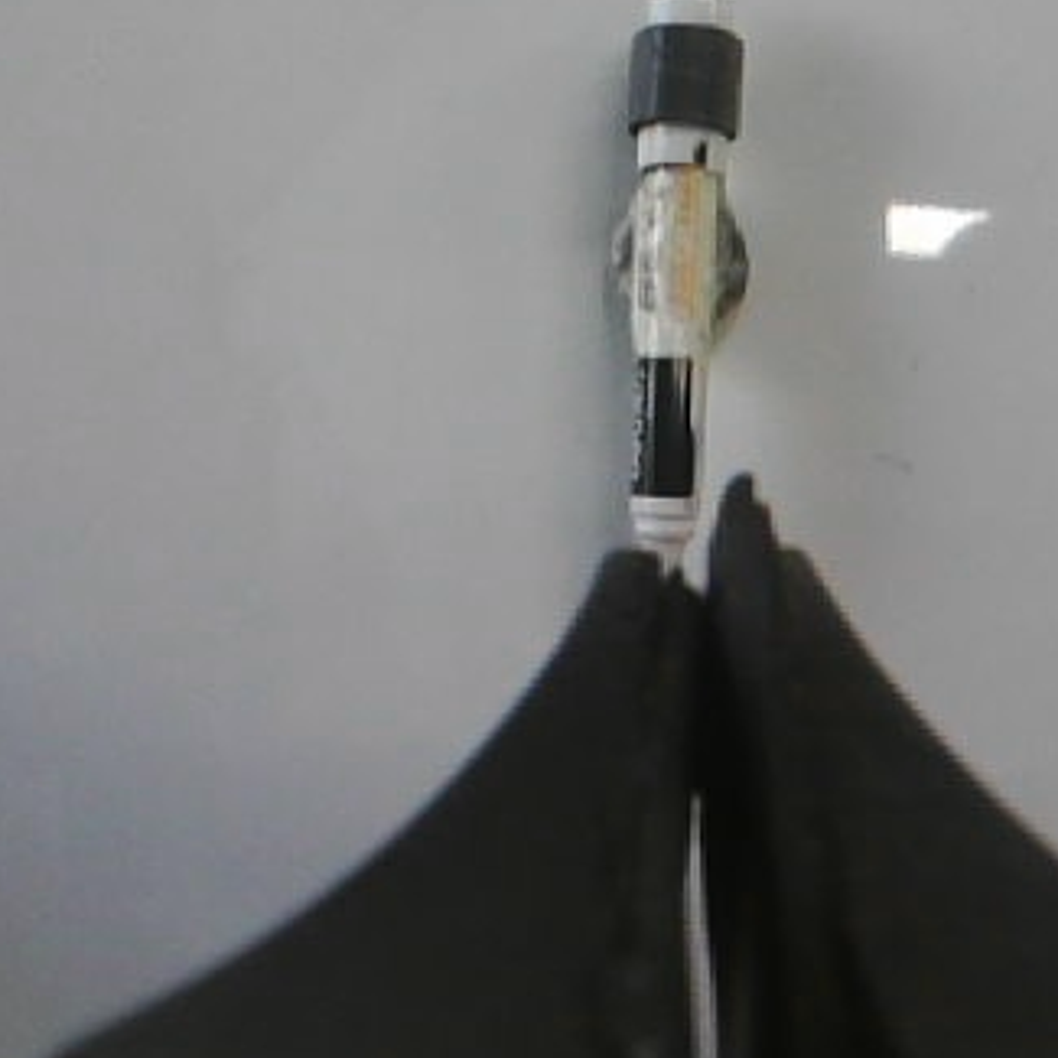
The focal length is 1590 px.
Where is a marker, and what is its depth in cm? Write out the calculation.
Pixel: (685, 275)
Opposite edges: (626, 270), (743, 270)
Apparent size = 743 - 626 = 117 px
True size: about 2.7 cm
Depth = focal length * true size / apparent size = 1590 * 2.7 / 117 = 36.7 cm
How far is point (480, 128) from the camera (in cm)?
37.0
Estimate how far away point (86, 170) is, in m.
0.378
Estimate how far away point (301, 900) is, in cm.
36.2
